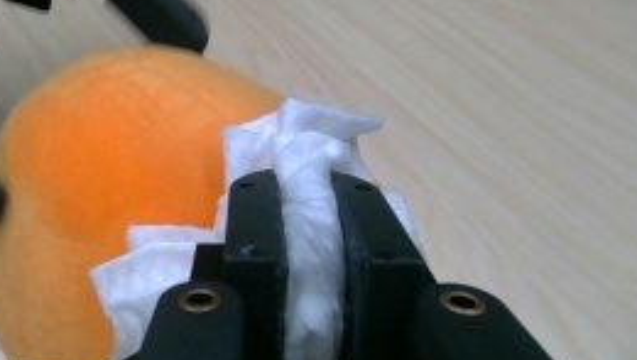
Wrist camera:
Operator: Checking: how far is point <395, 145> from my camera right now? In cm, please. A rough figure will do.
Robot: 28
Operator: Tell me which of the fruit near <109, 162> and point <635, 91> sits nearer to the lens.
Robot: fruit near <109, 162>
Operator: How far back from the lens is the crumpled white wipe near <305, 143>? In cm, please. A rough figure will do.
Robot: 11
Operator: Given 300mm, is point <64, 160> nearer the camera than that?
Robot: yes
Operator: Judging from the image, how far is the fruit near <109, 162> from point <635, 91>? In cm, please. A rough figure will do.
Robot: 32
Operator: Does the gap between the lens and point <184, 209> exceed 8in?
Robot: no
